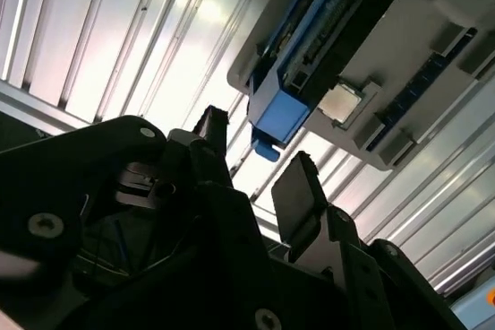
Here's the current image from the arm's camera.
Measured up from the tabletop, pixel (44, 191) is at twenty-nine centimetres.
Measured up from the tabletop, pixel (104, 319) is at thirty-one centimetres.
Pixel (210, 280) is thirty centimetres above the tabletop.
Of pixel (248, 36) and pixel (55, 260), pixel (248, 36) is lower.
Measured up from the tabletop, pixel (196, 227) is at twenty-eight centimetres.
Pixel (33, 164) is twenty-eight centimetres above the tabletop.
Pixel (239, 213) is twenty-eight centimetres above the tabletop.
